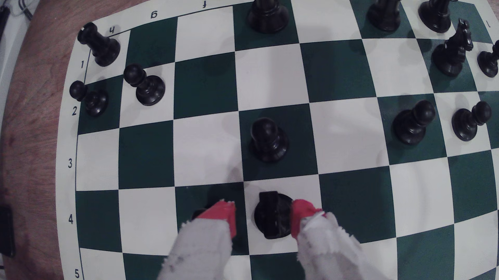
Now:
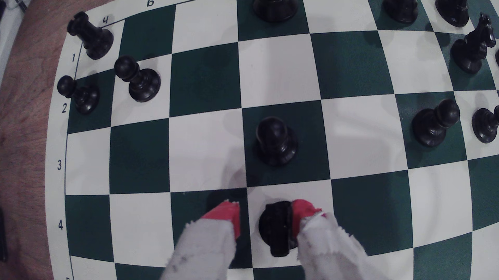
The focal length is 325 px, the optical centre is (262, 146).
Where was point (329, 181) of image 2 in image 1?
[317, 176]
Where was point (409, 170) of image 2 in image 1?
[390, 166]
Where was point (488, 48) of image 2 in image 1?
[467, 52]
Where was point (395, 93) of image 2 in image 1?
[377, 96]
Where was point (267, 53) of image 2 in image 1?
[261, 61]
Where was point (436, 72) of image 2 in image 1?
[417, 76]
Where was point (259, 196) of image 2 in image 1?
[255, 189]
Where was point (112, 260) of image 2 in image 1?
[120, 250]
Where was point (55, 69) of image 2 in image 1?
[64, 75]
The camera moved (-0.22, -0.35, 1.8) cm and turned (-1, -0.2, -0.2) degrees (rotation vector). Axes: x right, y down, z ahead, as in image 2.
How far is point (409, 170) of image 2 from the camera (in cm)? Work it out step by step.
Match in image 1: (390, 166)
Lens distortion: too large to triangulate
Depth by eye ≈ 13.5 cm
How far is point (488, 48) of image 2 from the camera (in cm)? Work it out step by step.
Match in image 1: (467, 52)
Lens distortion: too large to triangulate
Depth by eye ≈ 14.1 cm
